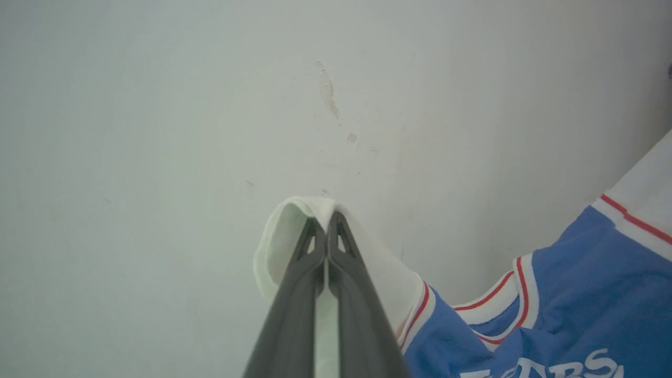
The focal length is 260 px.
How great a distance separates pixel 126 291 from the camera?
1.264 feet

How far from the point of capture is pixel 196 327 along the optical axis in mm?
423

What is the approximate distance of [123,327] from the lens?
15.53 inches

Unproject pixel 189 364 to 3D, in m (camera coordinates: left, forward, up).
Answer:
(0.248, 0.433, -0.310)

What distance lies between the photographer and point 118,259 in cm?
37.3

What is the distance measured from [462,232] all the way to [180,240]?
1.641 ft

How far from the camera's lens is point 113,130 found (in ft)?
1.118

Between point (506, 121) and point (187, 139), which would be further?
point (506, 121)

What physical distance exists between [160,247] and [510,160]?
63.7 cm

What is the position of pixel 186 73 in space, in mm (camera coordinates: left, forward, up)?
(202, 350, 149)

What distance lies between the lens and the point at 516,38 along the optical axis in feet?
1.503

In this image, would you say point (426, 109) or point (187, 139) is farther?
point (426, 109)

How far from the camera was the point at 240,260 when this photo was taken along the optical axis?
41.8 cm

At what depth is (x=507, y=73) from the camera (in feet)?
1.554

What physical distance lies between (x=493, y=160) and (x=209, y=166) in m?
0.505

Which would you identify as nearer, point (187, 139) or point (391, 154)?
point (187, 139)

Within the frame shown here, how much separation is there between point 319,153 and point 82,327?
1.491ft
